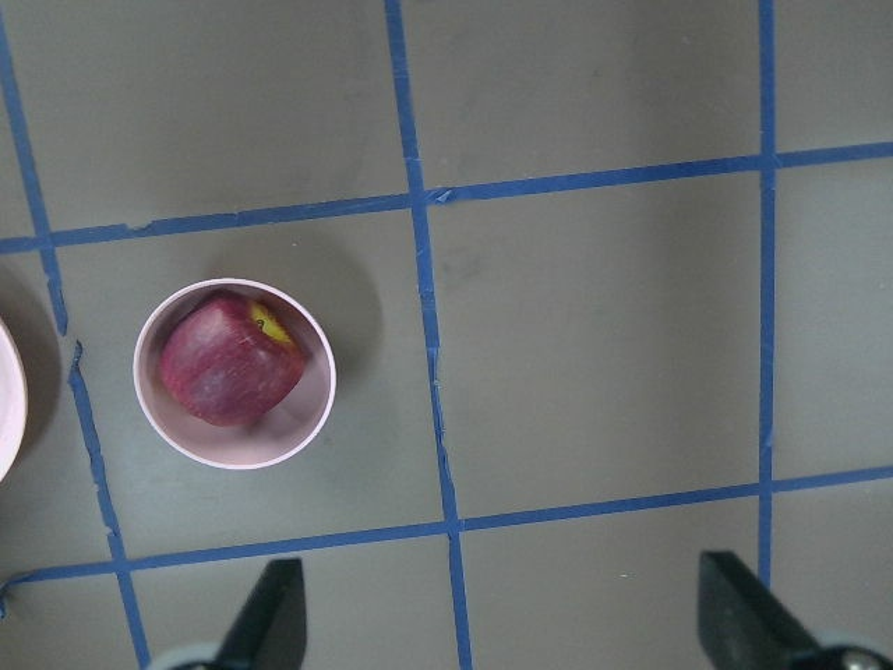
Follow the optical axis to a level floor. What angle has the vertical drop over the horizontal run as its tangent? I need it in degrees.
Around 77 deg
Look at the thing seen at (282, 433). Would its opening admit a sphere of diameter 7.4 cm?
Yes
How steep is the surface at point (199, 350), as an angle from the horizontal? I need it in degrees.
Around 24 deg
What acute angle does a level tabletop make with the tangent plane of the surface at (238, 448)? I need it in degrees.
Around 57 deg
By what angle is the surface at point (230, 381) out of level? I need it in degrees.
Around 10 deg
